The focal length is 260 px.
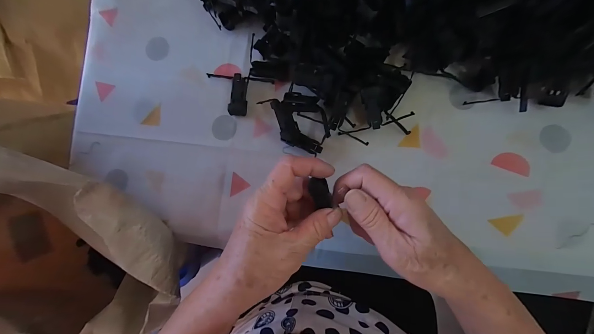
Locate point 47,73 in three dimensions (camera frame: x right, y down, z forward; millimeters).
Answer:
(-564, -211, 580)

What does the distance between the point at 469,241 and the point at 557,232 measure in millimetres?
91

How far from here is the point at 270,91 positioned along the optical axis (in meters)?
0.32

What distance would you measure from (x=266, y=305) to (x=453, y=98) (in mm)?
363

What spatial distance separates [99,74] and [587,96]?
0.58 m

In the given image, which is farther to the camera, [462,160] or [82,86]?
[82,86]

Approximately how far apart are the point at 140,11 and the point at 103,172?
0.709 feet

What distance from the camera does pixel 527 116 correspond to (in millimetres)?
286

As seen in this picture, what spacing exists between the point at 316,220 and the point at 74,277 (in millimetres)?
655

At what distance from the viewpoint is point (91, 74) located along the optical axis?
334mm

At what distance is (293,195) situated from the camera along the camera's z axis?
0.23 metres

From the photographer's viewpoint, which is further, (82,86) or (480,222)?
(82,86)

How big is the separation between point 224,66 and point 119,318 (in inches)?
13.48

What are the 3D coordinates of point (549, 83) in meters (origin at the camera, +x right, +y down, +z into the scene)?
(0.268, -0.088, 0.273)

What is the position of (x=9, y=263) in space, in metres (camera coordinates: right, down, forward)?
(-0.510, 0.171, 0.455)

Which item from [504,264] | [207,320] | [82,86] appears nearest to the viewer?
[207,320]

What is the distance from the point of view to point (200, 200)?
12.23 inches

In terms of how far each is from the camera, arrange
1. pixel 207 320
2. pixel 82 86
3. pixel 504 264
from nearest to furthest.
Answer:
pixel 207 320, pixel 504 264, pixel 82 86

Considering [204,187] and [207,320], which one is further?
[204,187]

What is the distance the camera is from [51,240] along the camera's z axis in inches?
20.40

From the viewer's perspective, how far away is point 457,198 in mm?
293

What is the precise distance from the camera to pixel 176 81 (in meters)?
0.33

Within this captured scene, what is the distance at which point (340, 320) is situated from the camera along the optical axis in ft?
1.01
